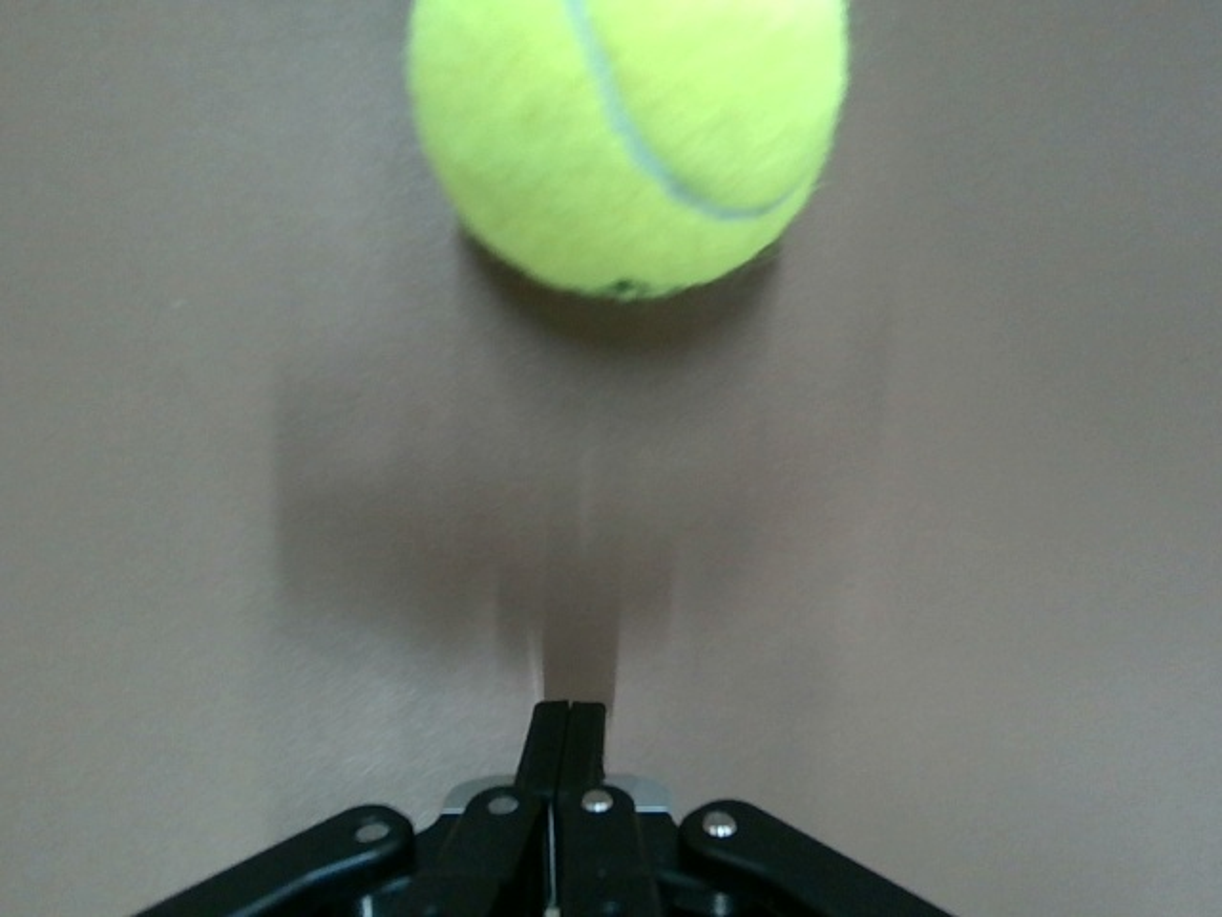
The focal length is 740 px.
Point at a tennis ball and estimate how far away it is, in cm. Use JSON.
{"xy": [625, 144], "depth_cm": 9.7}
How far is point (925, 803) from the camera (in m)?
0.181
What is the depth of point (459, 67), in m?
0.099
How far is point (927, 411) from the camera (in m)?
0.168
